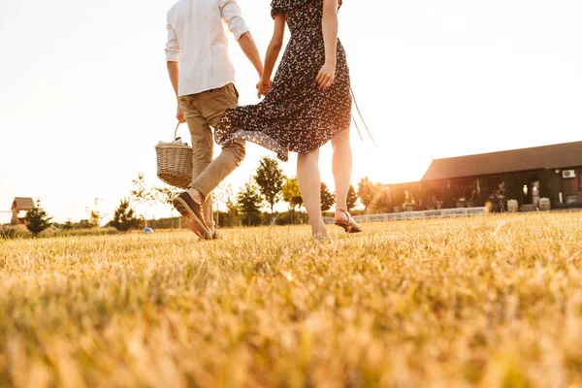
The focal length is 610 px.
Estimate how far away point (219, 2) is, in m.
4.005
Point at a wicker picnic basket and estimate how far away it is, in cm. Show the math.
Location: (175, 162)
Edge pixels: (177, 123), (179, 187)
Size in pixels = sqrt((179 - 177)^2 + (187 - 123)^2) = 64 px
Real size ≈ 43.8 cm
Distance from the camera = focal length * real size / size in pixels = 610 * 43.8 / 64 = 417.5 cm
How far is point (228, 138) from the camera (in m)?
3.619
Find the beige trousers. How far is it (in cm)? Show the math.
Location: (205, 142)
Edge pixels: (210, 90), (210, 227)
Size in pixels = 227 - 90 = 137 px
Real size ≈ 90.1 cm
Distance from the camera = focal length * real size / size in pixels = 610 * 90.1 / 137 = 401.2 cm
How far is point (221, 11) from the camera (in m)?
4.016
